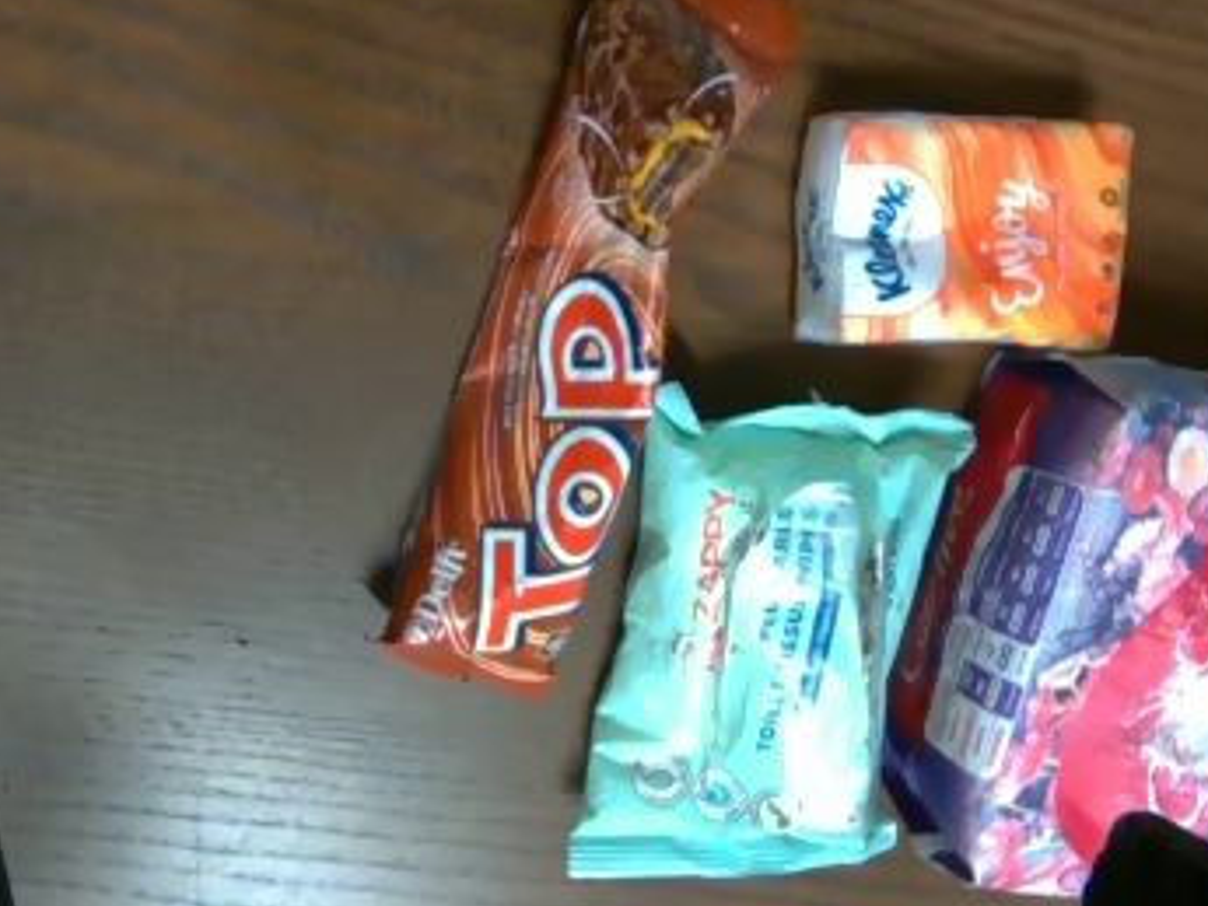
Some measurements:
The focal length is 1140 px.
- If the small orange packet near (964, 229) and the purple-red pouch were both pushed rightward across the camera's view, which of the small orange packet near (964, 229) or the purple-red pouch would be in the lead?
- The purple-red pouch
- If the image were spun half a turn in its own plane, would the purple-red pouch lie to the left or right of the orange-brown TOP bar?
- Left
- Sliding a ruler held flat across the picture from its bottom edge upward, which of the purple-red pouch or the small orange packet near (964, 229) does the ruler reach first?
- The purple-red pouch
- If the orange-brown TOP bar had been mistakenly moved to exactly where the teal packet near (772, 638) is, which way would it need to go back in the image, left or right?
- Left
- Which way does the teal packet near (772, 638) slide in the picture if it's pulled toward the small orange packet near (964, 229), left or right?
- Right
